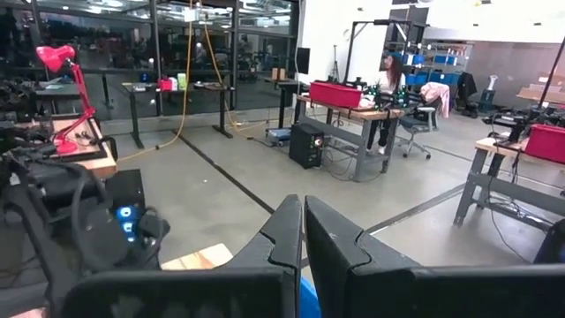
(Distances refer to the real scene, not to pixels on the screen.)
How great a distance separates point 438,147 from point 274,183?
3.259 metres

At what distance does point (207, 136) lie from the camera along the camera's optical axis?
484.0 cm

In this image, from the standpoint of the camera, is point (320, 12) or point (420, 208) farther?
point (320, 12)

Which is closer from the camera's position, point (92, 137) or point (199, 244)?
point (92, 137)

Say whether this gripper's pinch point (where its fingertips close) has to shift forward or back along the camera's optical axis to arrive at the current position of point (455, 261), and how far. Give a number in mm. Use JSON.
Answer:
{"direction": "forward", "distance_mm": 2159}

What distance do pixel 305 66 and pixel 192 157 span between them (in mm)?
2093

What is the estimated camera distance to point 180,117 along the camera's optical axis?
5175 millimetres

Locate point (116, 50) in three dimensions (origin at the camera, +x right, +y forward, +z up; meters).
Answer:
(-2.459, 4.269, 1.579)

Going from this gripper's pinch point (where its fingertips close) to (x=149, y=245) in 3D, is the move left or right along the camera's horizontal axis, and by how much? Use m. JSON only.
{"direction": "left", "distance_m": 0.227}

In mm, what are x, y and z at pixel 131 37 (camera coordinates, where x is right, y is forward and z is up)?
(-2258, 4316, 1796)

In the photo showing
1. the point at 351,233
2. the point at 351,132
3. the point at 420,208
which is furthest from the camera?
the point at 351,132

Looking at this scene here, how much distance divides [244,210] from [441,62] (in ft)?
15.648

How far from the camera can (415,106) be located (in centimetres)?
396.3

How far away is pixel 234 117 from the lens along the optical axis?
223.51 inches

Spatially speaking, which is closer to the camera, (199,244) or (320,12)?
(199,244)

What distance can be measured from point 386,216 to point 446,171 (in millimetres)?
1780

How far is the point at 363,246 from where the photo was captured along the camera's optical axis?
67 millimetres

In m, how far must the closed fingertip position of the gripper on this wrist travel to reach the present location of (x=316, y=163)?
3.773

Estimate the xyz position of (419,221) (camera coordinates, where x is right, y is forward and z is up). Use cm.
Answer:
(135.9, 280.1, -63.7)

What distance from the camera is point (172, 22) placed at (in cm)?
453.4

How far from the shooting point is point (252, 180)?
3409mm

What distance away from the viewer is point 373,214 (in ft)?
9.388

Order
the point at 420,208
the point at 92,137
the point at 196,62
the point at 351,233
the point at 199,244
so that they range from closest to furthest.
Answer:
1. the point at 351,233
2. the point at 92,137
3. the point at 199,244
4. the point at 420,208
5. the point at 196,62

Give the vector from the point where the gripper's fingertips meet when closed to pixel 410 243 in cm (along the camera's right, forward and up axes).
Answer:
(110.9, 235.4, -73.2)

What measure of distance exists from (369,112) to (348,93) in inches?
13.49

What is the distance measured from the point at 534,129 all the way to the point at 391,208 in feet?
4.478

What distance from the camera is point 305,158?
381.8cm
